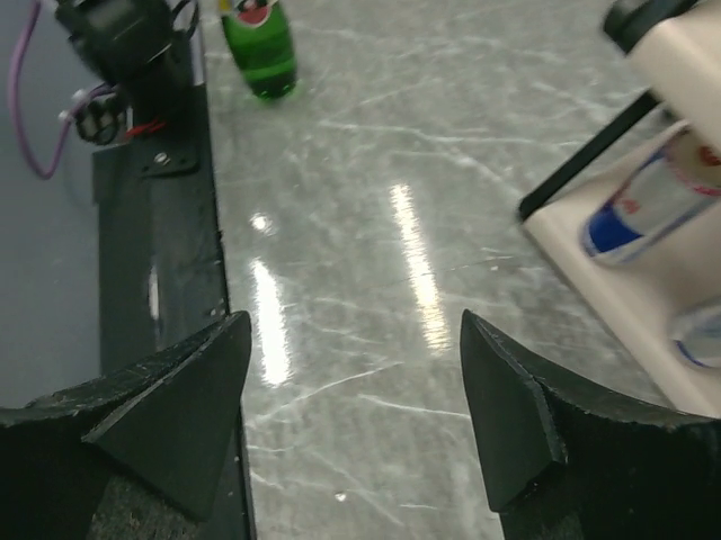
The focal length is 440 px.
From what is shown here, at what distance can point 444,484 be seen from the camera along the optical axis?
36.4 cm

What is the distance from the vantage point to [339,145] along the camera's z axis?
18.85 inches

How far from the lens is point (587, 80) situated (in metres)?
0.495

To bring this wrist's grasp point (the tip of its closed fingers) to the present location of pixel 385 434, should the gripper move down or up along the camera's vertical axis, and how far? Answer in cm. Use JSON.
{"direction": "down", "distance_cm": 12.5}

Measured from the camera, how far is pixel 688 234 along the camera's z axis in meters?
0.403

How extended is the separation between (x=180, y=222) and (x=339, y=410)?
24.7 cm

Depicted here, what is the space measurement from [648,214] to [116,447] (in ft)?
1.147

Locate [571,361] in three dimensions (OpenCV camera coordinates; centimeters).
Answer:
(18.1, 8.4, 39.3)

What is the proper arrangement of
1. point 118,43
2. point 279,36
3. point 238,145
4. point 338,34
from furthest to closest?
1. point 338,34
2. point 238,145
3. point 279,36
4. point 118,43

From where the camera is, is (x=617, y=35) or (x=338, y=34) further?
(x=338, y=34)

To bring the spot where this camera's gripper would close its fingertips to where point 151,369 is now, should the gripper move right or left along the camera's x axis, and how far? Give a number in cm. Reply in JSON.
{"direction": "left", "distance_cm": 4.1}

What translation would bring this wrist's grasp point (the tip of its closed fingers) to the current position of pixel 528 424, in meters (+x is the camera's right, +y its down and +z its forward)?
(0.035, 0.011, -0.067)

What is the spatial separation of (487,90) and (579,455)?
498 mm

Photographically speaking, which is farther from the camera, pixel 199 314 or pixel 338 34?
pixel 338 34

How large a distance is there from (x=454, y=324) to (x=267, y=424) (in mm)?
189

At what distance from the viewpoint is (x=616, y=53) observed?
50.7 cm

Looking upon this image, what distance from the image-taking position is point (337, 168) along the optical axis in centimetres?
46.9

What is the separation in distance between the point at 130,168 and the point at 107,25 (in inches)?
5.77

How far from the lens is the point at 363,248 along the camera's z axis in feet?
1.435

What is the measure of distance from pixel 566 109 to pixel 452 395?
0.334m

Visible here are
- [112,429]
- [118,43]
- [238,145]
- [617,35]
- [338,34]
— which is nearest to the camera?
[112,429]

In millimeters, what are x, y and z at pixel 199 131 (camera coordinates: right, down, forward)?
(-187, -152, 488)

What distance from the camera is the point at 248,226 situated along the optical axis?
1.478ft

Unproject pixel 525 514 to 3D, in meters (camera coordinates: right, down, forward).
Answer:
(0.031, 0.049, 0.086)

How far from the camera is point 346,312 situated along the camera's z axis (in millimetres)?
416

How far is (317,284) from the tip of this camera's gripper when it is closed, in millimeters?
281
